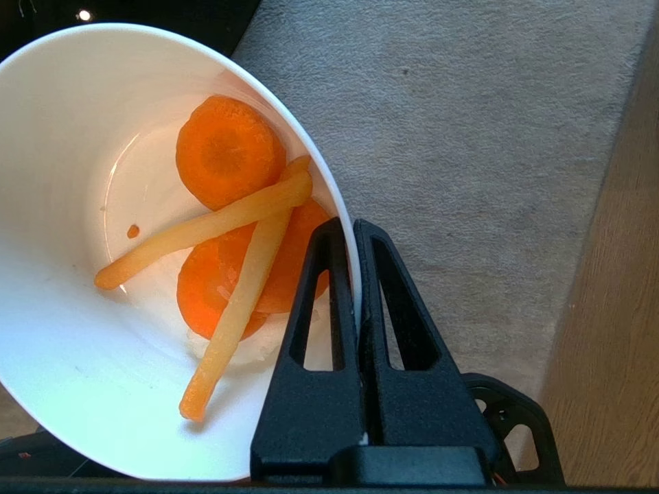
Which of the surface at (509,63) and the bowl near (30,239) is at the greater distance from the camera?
the surface at (509,63)
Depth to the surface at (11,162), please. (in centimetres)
The camera is 13.3 centimetres from the surface at (11,162).
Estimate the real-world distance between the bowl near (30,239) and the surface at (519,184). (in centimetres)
Approximately 72.3 centimetres.
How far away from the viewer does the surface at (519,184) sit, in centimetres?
It's roughly 73.0 centimetres from the lens.
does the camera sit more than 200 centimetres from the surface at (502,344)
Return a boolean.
False
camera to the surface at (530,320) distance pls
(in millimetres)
Maybe 799 millimetres.
